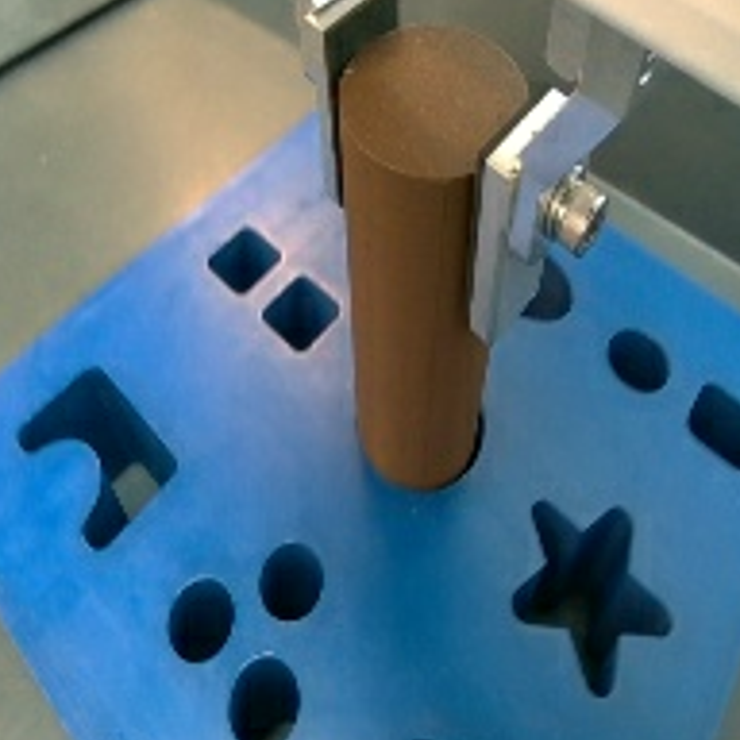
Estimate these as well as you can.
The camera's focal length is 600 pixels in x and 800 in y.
(1) From the viewpoint of this shot, is point column 221, row 468 under 10 centimetres away?
Solution: No.
(2) From this vantage point, how far off is point column 79, row 738? Tell me briefly.
Solution: About 15.9 centimetres from the camera.
(3) What is the depth value of point column 148, row 491? Tell me briefly.
Solution: Depth: 24.9 centimetres.
(4) What is the distance between the camera and point column 641, row 25? Tell me briefly.
Solution: The depth is 7.5 centimetres.
(5) Looking from the camera, how much further away is point column 572, row 429 than point column 375, row 668? Tell me briefly.
Solution: I'd say 3.6 centimetres.
(6) What's the depth of point column 287, row 537 in this frame? Tell me briefly.
Solution: Somewhere near 18.5 centimetres.
